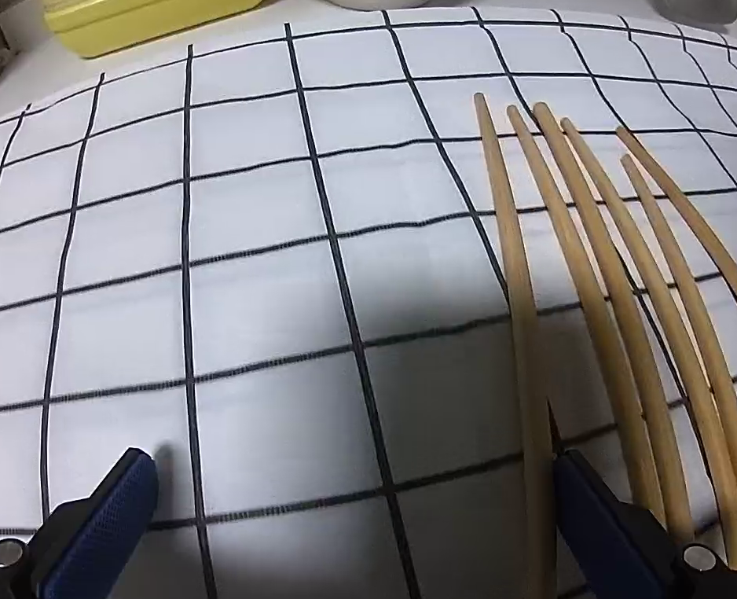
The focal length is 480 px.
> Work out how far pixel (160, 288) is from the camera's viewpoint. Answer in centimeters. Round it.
14
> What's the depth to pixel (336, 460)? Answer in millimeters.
113
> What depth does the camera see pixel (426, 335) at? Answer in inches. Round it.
5
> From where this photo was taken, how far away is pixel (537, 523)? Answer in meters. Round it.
0.10
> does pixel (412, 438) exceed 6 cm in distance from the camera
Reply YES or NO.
YES
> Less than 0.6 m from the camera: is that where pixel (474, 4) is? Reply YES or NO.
YES
